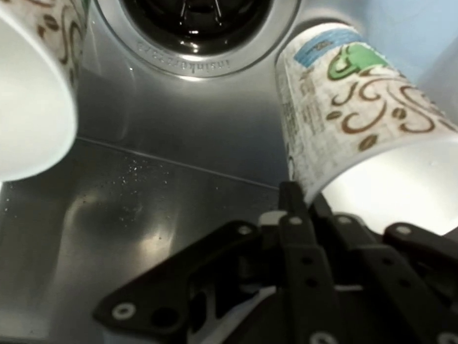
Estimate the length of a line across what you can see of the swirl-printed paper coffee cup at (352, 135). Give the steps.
Actual span ≈ 12.5 cm
Endpoints: (276, 69), (457, 226)
Span in pixels = sqrt((457 - 276)^2 + (226 - 69)^2) = 240 px
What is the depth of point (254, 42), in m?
0.229
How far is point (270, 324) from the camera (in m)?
0.083
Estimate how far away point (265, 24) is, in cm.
22.2
